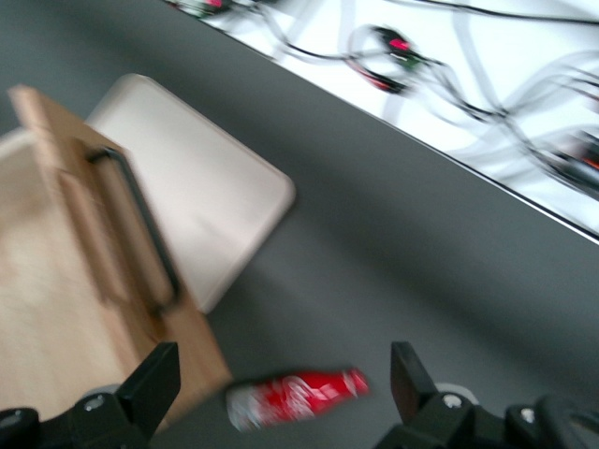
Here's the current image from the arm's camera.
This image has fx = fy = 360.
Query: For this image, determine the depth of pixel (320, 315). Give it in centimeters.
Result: 54.4 centimeters
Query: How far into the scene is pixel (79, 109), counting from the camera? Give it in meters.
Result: 0.655 meters
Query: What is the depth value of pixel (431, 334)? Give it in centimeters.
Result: 51.8 centimeters
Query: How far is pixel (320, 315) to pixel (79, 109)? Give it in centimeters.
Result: 57.0 centimeters
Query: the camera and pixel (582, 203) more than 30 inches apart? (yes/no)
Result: No
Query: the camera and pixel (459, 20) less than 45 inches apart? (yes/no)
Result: Yes
